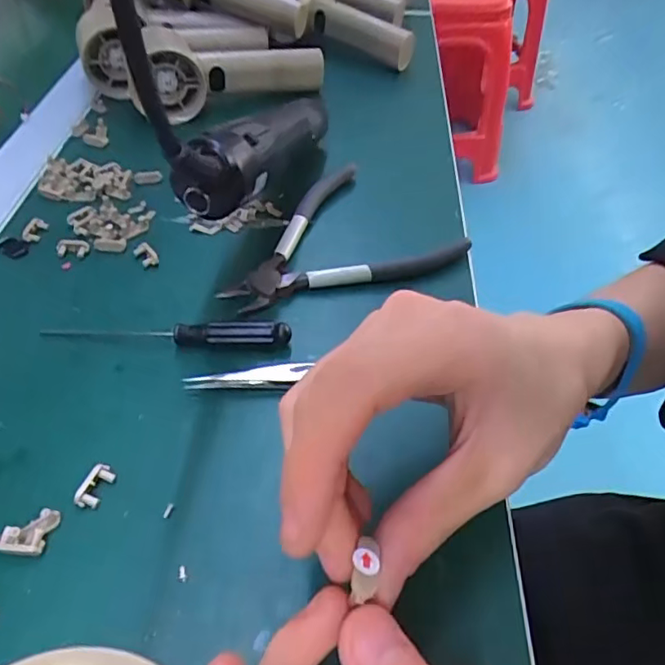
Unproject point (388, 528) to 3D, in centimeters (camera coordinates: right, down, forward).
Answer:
(1.7, 5.9, 16.6)

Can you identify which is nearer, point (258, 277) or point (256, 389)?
point (256, 389)

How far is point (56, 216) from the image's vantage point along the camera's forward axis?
35.3 centimetres

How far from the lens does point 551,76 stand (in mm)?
2139

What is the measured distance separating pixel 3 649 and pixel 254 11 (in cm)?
49.6

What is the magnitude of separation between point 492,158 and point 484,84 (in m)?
0.234

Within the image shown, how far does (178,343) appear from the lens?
290 millimetres

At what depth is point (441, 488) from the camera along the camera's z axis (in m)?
0.170

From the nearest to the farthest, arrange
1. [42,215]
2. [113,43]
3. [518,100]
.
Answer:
[42,215]
[113,43]
[518,100]

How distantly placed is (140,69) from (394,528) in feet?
0.536

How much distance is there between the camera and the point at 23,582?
216mm

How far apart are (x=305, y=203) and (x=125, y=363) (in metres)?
0.156

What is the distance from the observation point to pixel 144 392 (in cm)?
27.6

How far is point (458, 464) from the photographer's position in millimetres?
171

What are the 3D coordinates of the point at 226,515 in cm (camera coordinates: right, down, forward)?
(-4.6, 7.9, 23.6)

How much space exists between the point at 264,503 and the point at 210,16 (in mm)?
448

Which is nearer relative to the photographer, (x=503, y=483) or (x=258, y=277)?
(x=503, y=483)

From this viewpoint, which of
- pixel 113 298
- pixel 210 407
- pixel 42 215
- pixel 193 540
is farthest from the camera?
pixel 42 215

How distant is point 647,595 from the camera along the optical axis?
1.096 feet

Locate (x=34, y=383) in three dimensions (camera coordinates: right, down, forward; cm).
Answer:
(-15.0, 2.6, 27.7)

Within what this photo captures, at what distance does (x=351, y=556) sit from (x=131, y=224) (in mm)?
273

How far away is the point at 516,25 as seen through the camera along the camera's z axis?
1.769 meters
